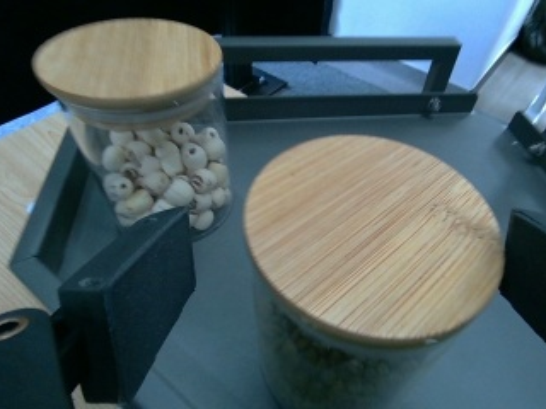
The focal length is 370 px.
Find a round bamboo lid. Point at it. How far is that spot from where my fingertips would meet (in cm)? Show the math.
Where the fingertips would meet: pixel (342, 225), depth: about 11.2 cm
Round bamboo lid: pixel (127, 63), depth: about 13.8 cm
Forward = object depth - fingertip depth = 13.8 - 11.2 = 2.6 cm
Right of the fingertips: about -7.8 cm
Down from the fingertips: about -5.9 cm
Straight-line distance = sqrt(forward^2 + right^2 + down^2) = sqrt(2.6^2 + (-7.8)^2 + (-5.9)^2) = 10.1 cm
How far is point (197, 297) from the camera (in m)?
0.170
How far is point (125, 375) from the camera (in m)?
0.065
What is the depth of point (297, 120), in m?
0.268
